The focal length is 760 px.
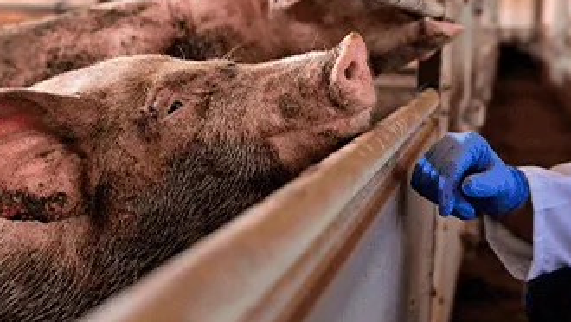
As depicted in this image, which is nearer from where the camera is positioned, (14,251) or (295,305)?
(295,305)

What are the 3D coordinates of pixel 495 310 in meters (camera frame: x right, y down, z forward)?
(1.03, 0.72, 3.73)

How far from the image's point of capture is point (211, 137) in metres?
1.53

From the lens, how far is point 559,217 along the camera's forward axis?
198 cm

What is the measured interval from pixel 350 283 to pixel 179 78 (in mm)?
704

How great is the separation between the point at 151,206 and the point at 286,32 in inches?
46.2

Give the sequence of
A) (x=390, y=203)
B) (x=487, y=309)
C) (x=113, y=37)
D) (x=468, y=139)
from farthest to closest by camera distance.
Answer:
1. (x=487, y=309)
2. (x=113, y=37)
3. (x=468, y=139)
4. (x=390, y=203)

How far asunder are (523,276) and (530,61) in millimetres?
19520

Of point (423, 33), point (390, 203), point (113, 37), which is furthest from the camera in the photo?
point (113, 37)

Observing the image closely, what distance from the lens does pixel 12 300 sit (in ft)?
4.92

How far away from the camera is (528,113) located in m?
9.82

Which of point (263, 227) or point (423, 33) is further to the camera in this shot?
point (423, 33)

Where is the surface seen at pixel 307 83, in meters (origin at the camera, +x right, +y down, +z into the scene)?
(0.04, -0.14, 1.43)

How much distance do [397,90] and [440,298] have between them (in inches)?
35.4

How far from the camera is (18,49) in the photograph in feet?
9.21

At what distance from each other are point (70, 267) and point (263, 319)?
0.91m

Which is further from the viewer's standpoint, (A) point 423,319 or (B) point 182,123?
(A) point 423,319

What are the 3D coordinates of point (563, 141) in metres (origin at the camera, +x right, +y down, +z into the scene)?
(2.86, -0.20, 7.66)

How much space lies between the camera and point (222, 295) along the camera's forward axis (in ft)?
1.86

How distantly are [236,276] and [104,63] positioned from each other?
1390 mm

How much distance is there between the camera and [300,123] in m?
1.43

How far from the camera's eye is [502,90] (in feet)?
43.1

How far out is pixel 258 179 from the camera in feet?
4.89
